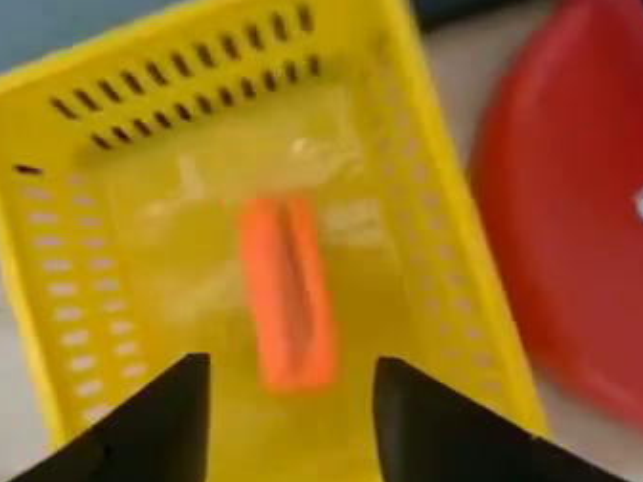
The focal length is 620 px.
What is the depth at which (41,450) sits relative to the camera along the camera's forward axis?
0.662 feet

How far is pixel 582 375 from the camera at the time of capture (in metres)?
0.180

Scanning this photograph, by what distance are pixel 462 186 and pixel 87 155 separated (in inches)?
4.64

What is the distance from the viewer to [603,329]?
0.581ft

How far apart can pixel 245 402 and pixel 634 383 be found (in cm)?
11.1

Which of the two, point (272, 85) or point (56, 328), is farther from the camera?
point (272, 85)

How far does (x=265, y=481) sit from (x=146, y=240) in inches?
3.48

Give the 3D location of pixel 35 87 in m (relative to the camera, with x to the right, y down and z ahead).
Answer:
(-0.075, -0.040, 0.155)

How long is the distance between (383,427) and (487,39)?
0.146 metres

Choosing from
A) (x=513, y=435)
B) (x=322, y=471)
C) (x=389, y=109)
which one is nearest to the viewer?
(x=513, y=435)

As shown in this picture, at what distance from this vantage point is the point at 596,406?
7.31 inches

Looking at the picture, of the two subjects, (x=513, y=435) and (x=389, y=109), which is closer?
(x=513, y=435)

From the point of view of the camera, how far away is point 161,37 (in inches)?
6.12

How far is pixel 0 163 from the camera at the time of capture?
0.506 ft

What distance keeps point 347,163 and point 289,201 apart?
2.4cm

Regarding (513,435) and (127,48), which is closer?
(513,435)

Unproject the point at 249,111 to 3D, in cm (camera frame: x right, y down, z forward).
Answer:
(-2.4, -4.2, 20.3)

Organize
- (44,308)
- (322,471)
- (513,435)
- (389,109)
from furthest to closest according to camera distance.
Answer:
1. (322,471)
2. (389,109)
3. (44,308)
4. (513,435)

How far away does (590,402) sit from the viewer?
0.613 ft

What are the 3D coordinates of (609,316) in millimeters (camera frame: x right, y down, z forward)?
(76, 21, 177)

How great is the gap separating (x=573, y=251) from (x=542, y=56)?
0.177ft

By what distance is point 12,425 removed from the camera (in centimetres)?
20.3

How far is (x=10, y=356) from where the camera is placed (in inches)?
8.04
